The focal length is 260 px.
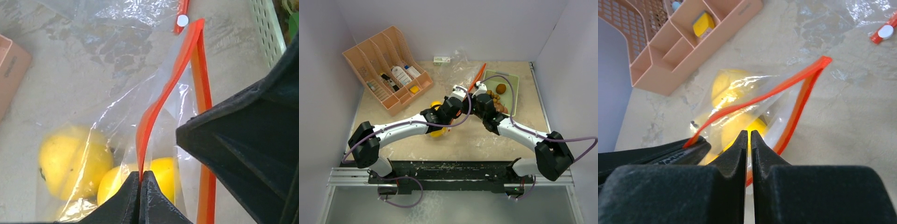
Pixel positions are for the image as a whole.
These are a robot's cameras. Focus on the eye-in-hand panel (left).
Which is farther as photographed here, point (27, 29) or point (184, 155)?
point (27, 29)

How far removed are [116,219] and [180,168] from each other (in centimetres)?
21.7

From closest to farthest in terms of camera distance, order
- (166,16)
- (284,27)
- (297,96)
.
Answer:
(297,96) < (284,27) < (166,16)

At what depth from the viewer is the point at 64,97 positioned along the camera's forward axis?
0.361 meters

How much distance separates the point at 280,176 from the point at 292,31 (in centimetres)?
18.5

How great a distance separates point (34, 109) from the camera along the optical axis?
1.196 ft

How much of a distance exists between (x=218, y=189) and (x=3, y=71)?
0.312m

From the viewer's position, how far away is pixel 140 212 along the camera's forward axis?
0.283 feet

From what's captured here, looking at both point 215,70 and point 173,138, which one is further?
point 215,70

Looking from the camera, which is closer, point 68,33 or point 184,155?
point 184,155

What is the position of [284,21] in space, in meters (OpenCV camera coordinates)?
(0.134, -0.090, 0.260)

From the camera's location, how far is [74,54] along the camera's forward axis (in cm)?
37.7

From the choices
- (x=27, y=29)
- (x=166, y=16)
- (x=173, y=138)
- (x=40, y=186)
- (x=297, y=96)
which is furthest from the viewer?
(x=27, y=29)

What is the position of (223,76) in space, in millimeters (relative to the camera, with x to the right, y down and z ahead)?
(92, -43, 324)

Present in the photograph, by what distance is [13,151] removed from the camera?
0.353 meters

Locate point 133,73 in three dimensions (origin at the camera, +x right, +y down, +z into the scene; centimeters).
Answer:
(-2.1, -5.1, 35.0)

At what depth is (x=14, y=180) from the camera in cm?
34.0

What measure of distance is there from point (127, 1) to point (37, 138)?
0.755 feet

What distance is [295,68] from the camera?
0.247ft

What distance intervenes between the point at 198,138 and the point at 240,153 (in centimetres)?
3.1

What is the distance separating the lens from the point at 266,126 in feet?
0.323

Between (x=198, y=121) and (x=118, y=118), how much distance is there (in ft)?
0.699

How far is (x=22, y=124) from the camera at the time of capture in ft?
1.187
